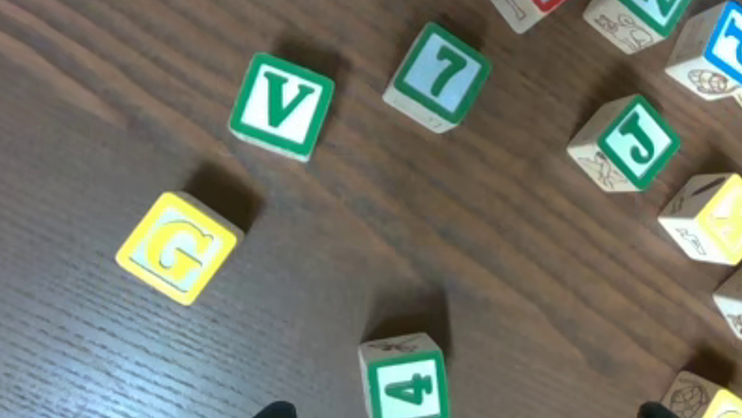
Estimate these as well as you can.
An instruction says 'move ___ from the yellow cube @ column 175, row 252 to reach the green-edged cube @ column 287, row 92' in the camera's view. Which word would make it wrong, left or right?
left

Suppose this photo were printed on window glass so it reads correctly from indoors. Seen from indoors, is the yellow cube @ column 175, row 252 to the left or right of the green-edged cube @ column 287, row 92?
left

